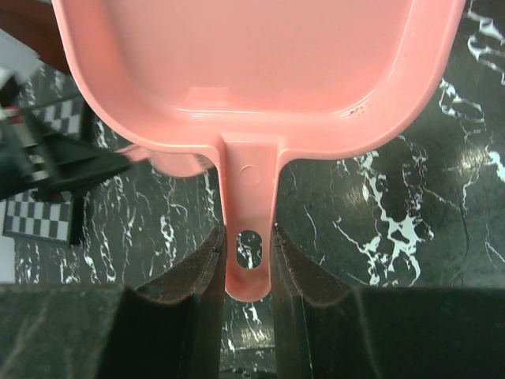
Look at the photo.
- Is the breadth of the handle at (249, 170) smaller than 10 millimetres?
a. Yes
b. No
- b
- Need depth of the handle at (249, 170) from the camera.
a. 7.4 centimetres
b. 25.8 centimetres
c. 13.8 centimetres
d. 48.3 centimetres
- c
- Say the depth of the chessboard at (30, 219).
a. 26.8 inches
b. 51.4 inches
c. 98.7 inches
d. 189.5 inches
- a
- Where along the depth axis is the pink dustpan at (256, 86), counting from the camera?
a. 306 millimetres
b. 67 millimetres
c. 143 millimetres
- c
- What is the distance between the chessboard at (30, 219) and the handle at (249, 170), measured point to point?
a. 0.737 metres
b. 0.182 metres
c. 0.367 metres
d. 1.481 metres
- a
